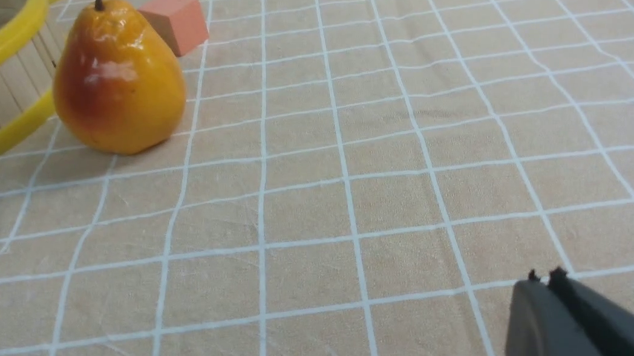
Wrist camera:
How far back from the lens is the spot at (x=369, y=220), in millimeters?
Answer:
Around 288 mm
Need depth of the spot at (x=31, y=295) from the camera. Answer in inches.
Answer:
Around 11.1 in
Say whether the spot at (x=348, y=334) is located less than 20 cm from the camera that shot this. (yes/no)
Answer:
No
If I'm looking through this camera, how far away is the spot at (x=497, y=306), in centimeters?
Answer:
Around 24.0 cm
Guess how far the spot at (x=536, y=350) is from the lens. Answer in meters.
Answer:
Around 0.086 m
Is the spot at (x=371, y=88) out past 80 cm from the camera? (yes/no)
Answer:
No
